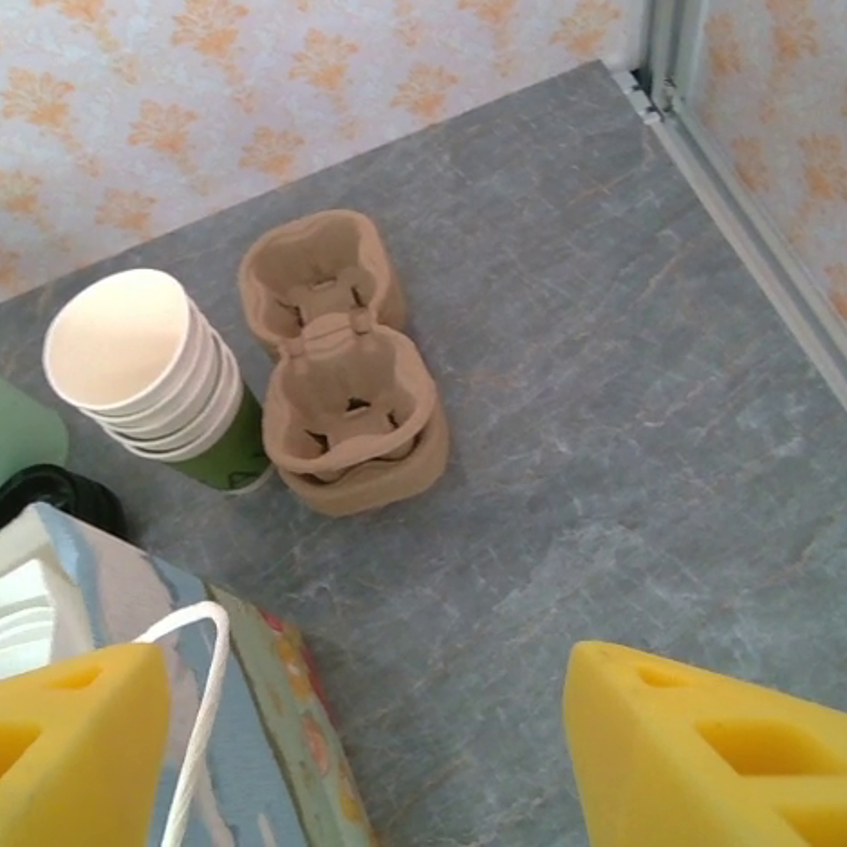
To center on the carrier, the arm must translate left.
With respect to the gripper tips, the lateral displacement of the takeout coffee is 114 millimetres to the left.
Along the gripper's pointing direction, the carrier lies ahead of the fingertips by 348 millimetres.
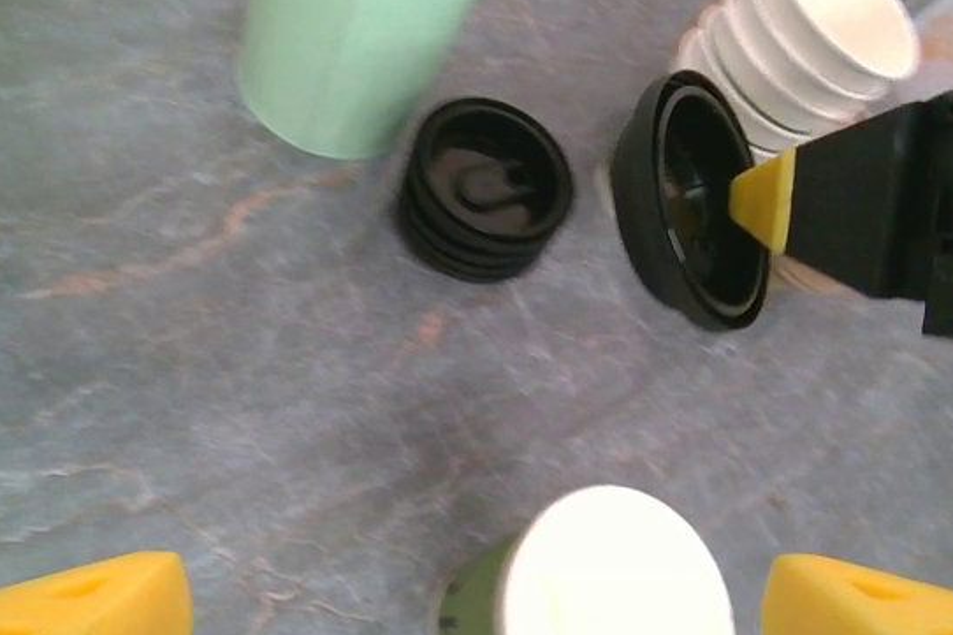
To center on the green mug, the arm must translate left.
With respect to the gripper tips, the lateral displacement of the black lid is 84 millimetres to the right.
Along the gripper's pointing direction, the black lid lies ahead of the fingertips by 193 millimetres.
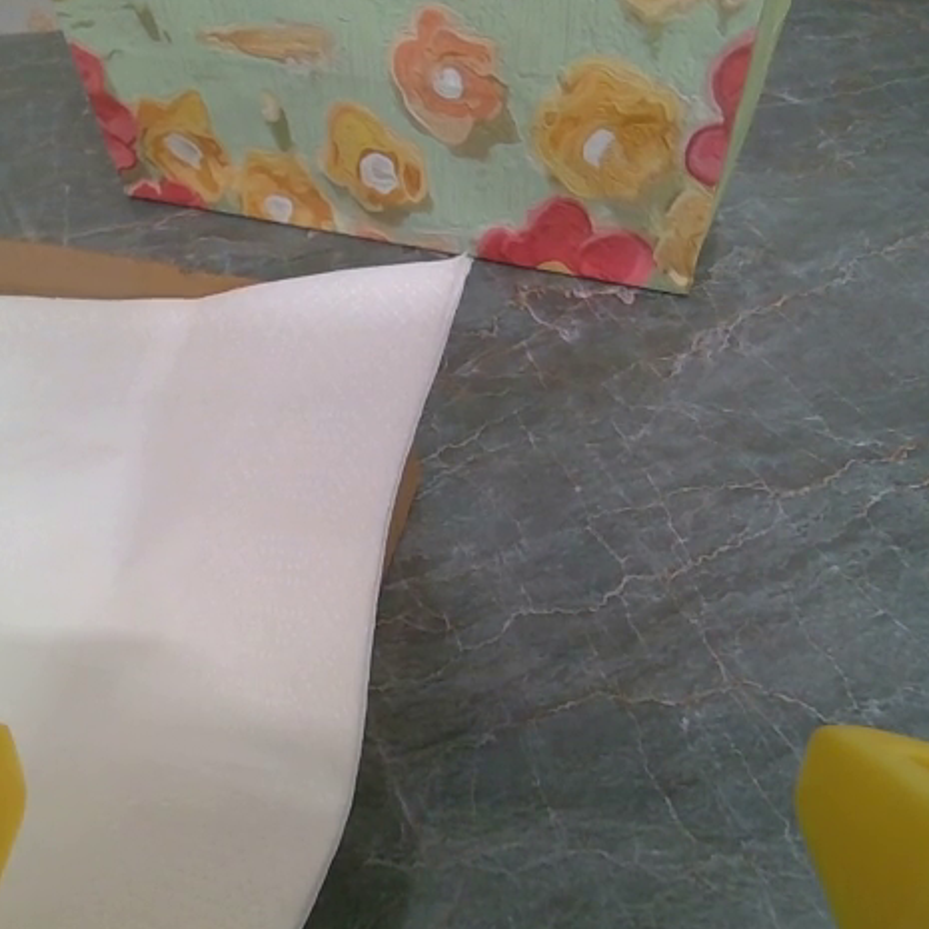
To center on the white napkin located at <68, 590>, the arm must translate left.
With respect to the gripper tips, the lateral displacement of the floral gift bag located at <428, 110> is 5 millimetres to the right.
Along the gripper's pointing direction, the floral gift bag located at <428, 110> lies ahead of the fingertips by 182 millimetres.
